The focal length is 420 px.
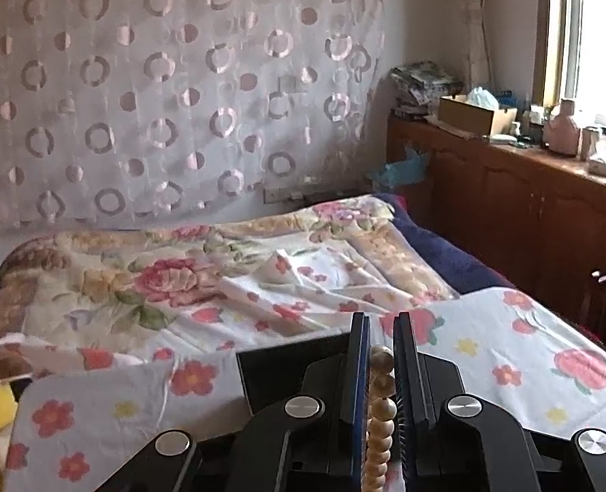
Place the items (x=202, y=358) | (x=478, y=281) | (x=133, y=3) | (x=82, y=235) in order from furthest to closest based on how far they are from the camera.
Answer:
1. (x=133, y=3)
2. (x=82, y=235)
3. (x=478, y=281)
4. (x=202, y=358)

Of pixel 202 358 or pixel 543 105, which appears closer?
pixel 202 358

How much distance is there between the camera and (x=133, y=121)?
1.85 m

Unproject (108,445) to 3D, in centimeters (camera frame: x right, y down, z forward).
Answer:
(-19.5, 19.0, 34.0)

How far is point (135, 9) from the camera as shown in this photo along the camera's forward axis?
5.335 ft

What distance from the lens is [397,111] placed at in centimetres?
228.3

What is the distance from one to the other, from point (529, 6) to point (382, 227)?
1.44 m

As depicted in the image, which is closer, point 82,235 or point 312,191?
point 82,235

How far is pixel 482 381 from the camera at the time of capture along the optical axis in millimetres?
405

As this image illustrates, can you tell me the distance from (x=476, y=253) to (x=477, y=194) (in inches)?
11.01

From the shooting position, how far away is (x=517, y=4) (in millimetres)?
1690

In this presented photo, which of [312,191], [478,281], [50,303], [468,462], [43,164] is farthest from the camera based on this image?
[312,191]

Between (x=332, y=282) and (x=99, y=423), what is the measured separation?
0.82 m

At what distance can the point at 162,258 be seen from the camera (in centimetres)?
125.4

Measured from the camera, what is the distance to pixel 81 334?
88.2cm

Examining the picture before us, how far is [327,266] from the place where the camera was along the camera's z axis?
3.953 ft

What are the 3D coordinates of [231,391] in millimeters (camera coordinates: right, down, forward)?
(-78, 150, 415)

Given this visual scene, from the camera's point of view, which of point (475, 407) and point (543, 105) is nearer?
point (475, 407)

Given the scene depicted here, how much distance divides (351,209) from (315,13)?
1.13 m

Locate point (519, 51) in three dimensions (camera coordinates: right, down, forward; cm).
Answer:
(108.3, -101.0, 178.0)

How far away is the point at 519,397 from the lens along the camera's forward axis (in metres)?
0.38

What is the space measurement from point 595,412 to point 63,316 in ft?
3.54

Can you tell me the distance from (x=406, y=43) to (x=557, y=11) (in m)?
0.89
